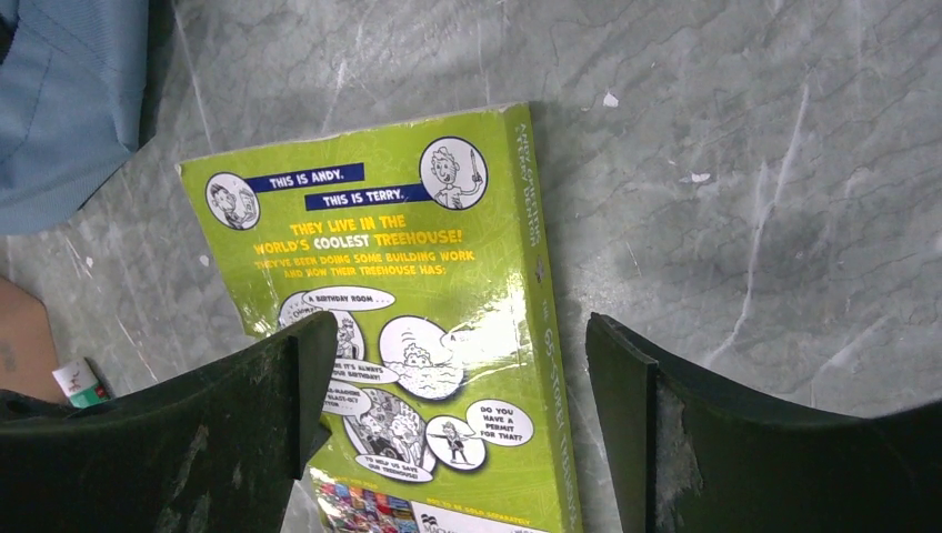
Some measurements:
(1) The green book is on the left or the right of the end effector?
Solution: Left.
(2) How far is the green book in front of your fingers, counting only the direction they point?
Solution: 1.4 inches.
